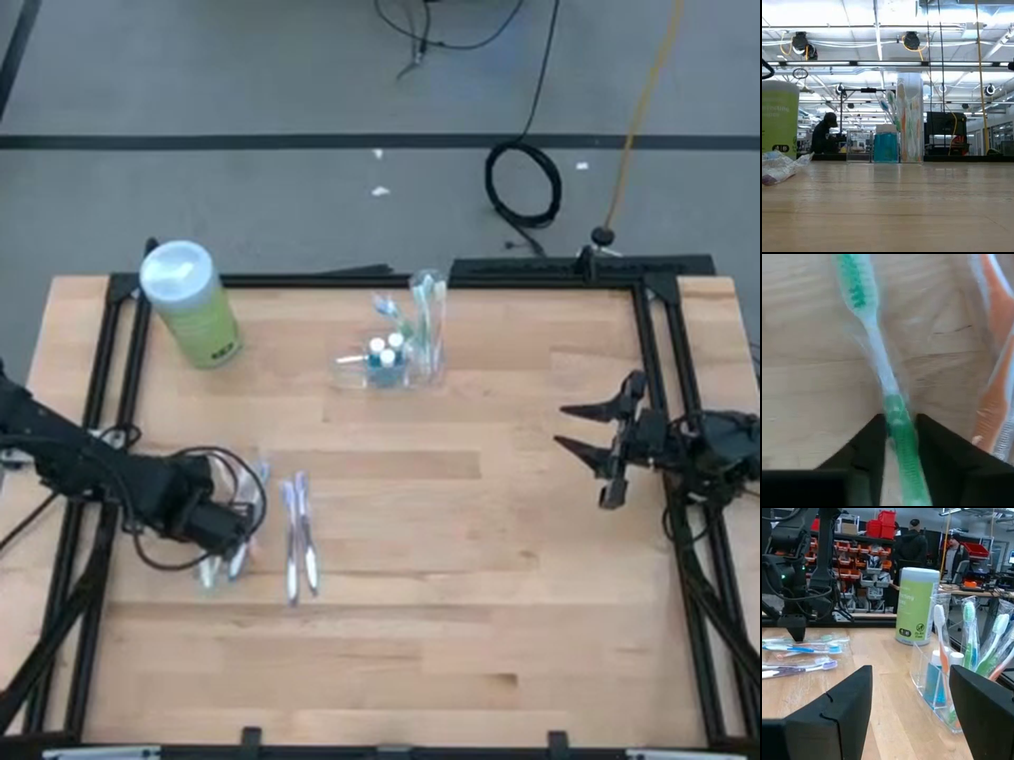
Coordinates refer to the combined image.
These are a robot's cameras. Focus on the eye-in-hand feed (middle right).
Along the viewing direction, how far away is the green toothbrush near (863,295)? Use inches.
3.6 inches

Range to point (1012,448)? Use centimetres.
10.7 centimetres

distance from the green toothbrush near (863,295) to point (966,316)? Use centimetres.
4.3 centimetres

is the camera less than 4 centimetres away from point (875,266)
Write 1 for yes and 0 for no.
0

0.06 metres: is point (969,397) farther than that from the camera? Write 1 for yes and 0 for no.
1

